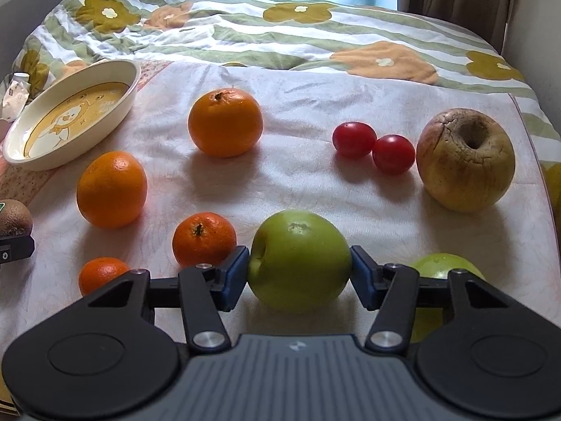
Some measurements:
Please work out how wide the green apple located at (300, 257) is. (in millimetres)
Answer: approximately 43 mm
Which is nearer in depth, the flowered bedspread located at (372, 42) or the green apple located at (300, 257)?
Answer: the green apple
